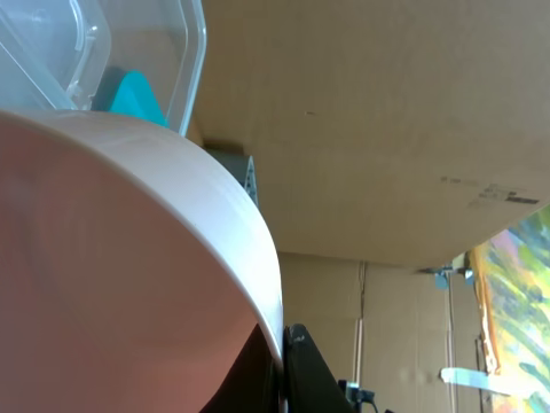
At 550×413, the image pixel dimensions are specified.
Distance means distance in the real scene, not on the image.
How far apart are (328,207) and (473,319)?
78.4 centimetres

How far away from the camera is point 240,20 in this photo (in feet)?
1.617

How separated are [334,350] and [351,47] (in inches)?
40.85

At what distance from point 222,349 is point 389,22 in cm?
46.3

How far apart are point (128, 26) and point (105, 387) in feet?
0.999

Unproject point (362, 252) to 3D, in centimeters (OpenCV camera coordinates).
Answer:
(28.4, 15.0, 119.9)

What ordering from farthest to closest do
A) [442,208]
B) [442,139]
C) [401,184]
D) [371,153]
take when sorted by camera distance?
[442,208] > [401,184] > [371,153] > [442,139]

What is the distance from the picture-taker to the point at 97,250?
0.426 feet

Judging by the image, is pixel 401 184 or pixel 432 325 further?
pixel 432 325

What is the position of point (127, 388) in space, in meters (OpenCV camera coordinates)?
(-0.054, 0.067, 0.137)

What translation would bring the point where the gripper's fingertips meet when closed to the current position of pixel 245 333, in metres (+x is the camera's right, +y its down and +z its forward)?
(-0.011, 0.009, 0.032)

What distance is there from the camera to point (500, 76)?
1.685 ft

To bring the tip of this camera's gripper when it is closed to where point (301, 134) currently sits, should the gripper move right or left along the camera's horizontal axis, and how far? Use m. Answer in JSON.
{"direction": "right", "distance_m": 0.050}

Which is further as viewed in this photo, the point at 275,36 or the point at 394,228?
the point at 394,228

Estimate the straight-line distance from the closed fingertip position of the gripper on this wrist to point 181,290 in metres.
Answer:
0.052

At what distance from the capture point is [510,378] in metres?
1.226

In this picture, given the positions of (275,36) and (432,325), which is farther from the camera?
(432,325)

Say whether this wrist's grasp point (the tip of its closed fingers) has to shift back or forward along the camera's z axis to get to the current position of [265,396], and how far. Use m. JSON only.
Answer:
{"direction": "back", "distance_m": 0.035}

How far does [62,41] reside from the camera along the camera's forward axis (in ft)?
0.960

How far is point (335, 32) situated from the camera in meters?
0.487

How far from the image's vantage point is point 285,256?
1393 mm

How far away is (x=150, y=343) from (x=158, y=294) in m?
0.022

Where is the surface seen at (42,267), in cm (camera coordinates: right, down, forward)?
(-8.0, 2.1, 12.9)

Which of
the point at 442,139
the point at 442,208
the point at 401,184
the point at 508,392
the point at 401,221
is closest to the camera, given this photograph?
the point at 442,139

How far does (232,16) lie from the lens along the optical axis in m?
0.489

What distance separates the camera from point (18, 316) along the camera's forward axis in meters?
0.126

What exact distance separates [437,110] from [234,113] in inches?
13.36
